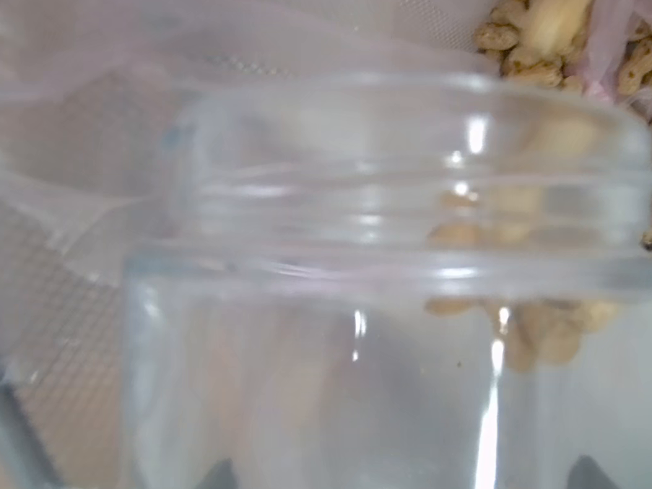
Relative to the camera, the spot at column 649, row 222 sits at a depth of 8.7 inches.
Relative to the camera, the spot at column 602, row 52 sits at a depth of 8.0 inches.
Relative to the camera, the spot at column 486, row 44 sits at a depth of 8.8 inches.
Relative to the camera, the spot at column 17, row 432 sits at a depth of 5.5 inches.
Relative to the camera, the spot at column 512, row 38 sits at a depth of 8.5 inches.
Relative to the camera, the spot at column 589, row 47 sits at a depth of 8.1 inches.
